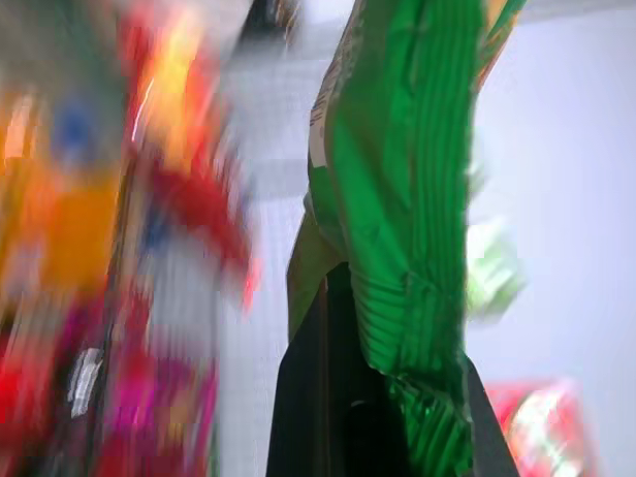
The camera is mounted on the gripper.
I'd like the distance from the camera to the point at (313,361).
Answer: 0.063 m
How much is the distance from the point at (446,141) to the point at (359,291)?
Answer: 0.025 m
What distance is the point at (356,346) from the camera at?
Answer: 0.064 m
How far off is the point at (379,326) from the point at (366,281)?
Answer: 0.007 m
